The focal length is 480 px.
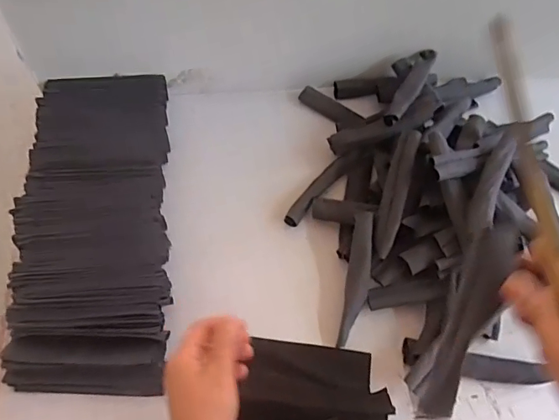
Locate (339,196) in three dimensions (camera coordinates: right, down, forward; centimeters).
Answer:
(9.6, -2.1, 76.2)

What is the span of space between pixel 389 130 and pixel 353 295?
0.259 metres

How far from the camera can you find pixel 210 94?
850mm

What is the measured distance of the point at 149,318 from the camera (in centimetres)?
61.3

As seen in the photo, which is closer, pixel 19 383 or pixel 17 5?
pixel 19 383

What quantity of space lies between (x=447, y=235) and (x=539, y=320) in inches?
11.08

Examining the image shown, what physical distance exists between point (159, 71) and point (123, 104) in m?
0.091

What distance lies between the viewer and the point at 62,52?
2.422 ft

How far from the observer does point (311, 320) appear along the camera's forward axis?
2.182ft

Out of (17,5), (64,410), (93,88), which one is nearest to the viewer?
(64,410)

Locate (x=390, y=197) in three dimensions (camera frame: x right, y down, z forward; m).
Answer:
(0.159, -0.017, 0.680)

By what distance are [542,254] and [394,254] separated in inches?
11.51

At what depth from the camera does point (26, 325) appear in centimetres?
60.1

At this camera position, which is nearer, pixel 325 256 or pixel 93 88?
pixel 325 256

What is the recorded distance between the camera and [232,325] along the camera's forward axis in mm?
441

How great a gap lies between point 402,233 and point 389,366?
0.586 feet

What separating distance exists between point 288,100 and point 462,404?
553mm

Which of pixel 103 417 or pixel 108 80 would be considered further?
pixel 108 80

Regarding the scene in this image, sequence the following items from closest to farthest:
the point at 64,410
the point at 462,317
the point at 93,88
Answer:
the point at 462,317 < the point at 64,410 < the point at 93,88

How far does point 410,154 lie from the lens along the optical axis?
68.0cm

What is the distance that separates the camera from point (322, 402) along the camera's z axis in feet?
1.991

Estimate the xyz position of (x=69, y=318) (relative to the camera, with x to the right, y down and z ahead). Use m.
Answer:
(-0.269, 0.139, 0.610)

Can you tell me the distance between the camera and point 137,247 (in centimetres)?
65.2
